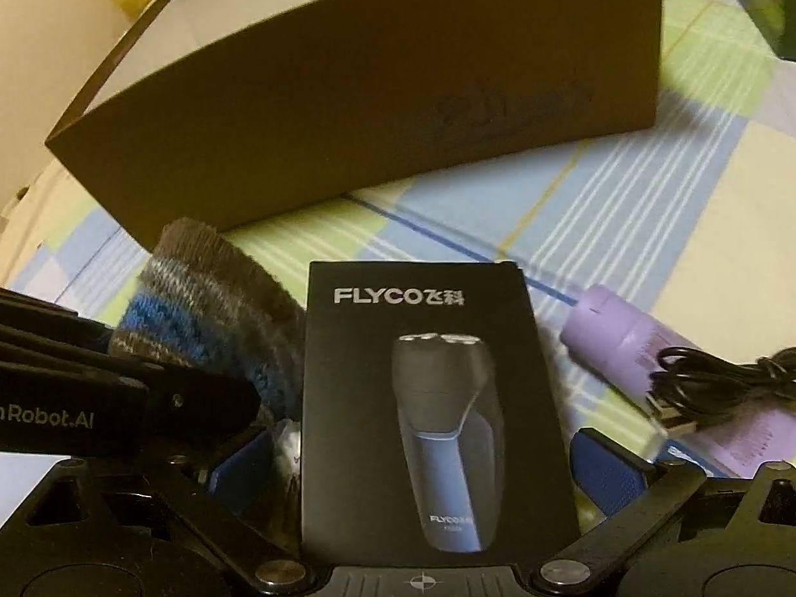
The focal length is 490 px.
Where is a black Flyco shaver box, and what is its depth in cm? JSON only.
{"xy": [435, 457], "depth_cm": 13.2}
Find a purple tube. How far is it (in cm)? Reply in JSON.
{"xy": [612, 337], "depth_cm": 16.9}
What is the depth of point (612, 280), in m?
0.21
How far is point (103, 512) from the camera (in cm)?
6.2
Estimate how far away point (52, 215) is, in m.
1.02
